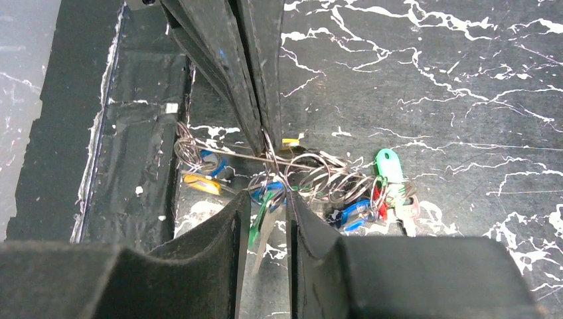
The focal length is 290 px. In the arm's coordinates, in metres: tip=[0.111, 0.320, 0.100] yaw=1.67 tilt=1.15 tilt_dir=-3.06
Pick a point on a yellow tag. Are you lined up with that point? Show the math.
Yellow tag: pixel (198, 182)
Spot straight below the gripper: (268, 213)
Offset right in the image ≈ -0.057 m
Offset up in the image ≈ 0.026 m
Image right, in the arm's axes = (cos(yaw), sin(yaw)) = (cos(1.67), sin(1.67)) = (-0.099, 0.995)
Image up, in the arm's axes = (-sin(yaw), cos(yaw)) = (-0.995, -0.099)
Move = offset right × image right + offset up × image up = -0.057 × (-0.099, 0.995) + 0.026 × (-0.995, -0.099) = (-0.020, -0.059) m
Goal = tip + move = (0.111, 0.320) + (-0.020, -0.059) = (0.091, 0.261) m
Distance to move = √((-0.020)² + (-0.059)²) = 0.062 m
Lined up (within 0.02 m)? 0.062 ≥ 0.02, so no
